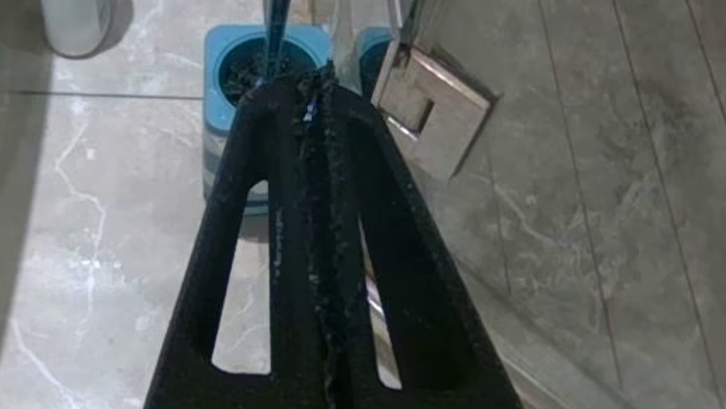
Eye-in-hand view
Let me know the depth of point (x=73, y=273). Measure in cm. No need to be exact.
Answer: 72
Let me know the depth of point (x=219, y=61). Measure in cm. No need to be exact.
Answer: 65
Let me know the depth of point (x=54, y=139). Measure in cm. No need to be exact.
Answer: 77
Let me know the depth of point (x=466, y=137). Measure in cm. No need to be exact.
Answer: 51
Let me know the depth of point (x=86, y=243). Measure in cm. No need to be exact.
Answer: 74
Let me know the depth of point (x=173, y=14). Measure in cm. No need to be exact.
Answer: 85
